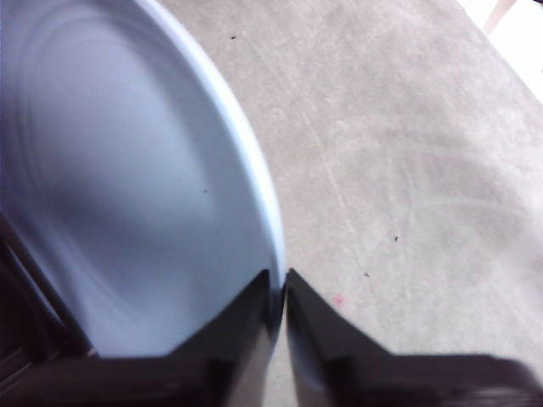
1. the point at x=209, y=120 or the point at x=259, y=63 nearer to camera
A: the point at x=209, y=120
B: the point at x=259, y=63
A
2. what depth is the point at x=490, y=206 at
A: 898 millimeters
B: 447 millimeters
B
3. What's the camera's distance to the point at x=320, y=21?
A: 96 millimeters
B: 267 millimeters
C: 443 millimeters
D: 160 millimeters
C
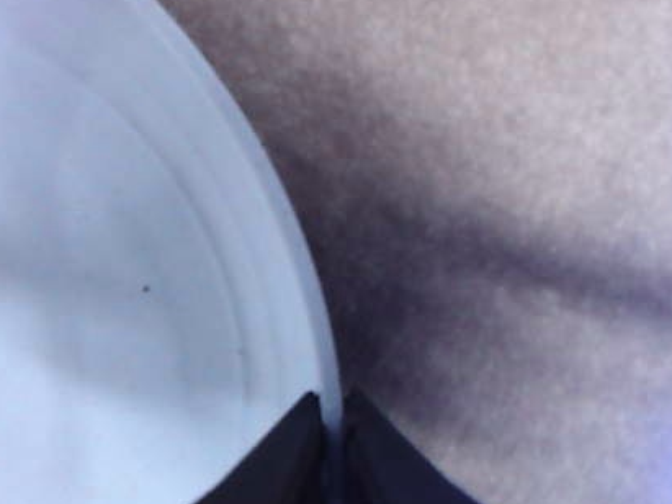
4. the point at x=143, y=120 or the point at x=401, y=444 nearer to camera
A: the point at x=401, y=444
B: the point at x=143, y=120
A
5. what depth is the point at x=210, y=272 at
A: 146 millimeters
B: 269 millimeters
A
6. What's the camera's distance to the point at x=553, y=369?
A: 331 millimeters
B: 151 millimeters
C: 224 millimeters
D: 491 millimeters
B
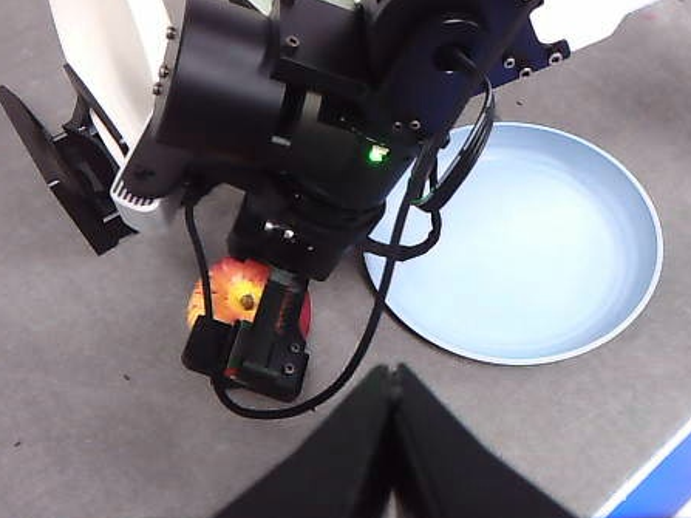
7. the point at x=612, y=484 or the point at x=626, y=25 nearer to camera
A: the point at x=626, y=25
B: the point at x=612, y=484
B
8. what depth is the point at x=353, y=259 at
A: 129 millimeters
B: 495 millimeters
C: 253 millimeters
B
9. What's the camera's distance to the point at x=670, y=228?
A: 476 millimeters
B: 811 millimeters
A
